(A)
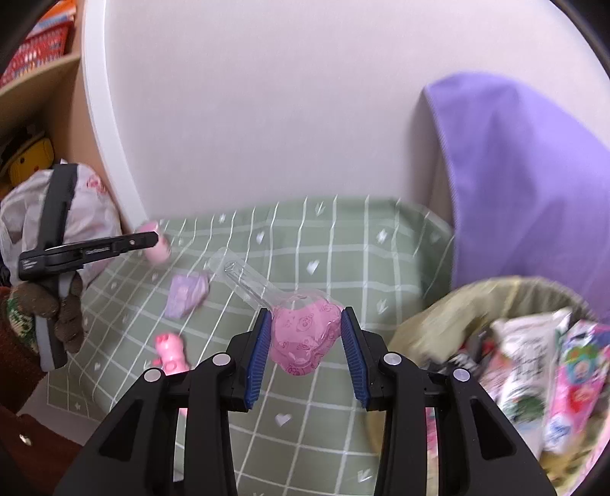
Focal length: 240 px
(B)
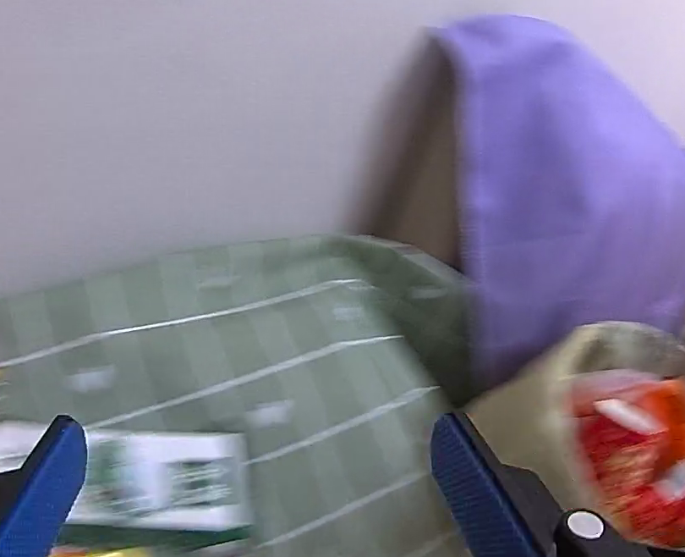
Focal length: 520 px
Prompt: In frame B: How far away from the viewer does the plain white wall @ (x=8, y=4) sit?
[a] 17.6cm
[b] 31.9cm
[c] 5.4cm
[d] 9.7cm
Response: a

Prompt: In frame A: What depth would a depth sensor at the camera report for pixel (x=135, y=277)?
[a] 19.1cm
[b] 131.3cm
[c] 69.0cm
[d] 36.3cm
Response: d

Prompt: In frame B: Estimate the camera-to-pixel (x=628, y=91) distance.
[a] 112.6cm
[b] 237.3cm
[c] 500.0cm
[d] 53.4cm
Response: d

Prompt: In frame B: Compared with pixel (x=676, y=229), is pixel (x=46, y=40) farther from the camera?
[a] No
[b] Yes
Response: a

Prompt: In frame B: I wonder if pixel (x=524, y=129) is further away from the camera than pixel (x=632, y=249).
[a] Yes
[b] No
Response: b

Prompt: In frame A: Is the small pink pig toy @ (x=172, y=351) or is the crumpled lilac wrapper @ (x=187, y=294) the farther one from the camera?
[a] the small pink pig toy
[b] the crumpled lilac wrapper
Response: b

